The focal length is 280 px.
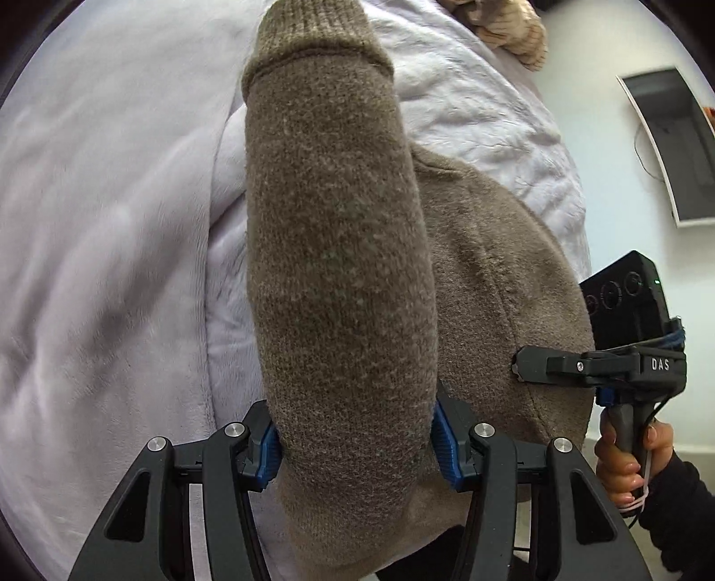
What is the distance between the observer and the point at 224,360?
0.502 ft

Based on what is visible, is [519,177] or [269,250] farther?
[519,177]

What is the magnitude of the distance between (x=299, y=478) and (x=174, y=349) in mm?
112

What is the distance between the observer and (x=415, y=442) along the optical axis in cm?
8.0

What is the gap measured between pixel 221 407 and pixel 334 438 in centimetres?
11.0

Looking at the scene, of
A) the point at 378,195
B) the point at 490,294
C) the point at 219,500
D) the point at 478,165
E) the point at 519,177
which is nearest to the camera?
the point at 219,500

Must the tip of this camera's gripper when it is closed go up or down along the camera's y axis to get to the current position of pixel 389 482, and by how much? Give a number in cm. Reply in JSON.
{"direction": "down", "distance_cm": 2.5}

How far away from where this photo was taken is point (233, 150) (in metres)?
0.148

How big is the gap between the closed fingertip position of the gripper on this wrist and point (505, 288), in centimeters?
9.4

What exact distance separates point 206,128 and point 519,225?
0.228 metres

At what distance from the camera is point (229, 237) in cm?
15.7

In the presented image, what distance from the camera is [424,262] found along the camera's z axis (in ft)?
0.258

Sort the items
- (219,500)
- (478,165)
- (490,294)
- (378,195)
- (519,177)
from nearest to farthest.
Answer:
(219,500) < (378,195) < (490,294) < (478,165) < (519,177)

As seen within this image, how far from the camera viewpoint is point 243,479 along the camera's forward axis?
0.060 m

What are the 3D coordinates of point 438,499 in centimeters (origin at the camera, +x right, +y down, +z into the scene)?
(4.4, 11.1, 12.2)

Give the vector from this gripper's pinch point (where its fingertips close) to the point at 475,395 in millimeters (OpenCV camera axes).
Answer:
(63, 16, 5)

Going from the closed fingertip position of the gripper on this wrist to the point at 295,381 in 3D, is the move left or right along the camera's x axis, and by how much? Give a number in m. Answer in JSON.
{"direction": "left", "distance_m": 0.019}

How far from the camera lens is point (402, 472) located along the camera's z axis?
7.9 cm

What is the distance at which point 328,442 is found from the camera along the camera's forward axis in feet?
0.249

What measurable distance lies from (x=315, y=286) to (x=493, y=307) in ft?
0.368

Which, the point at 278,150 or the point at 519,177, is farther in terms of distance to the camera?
the point at 519,177

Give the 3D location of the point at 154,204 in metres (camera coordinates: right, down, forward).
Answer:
(-0.126, -0.061, 0.125)

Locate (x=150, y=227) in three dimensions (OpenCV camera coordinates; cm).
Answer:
(-12.4, -4.5, 12.3)

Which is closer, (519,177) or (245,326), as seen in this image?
(245,326)

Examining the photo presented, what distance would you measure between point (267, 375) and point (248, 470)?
1.20 inches

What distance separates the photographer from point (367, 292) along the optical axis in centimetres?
7.1

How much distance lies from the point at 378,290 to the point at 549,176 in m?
0.498
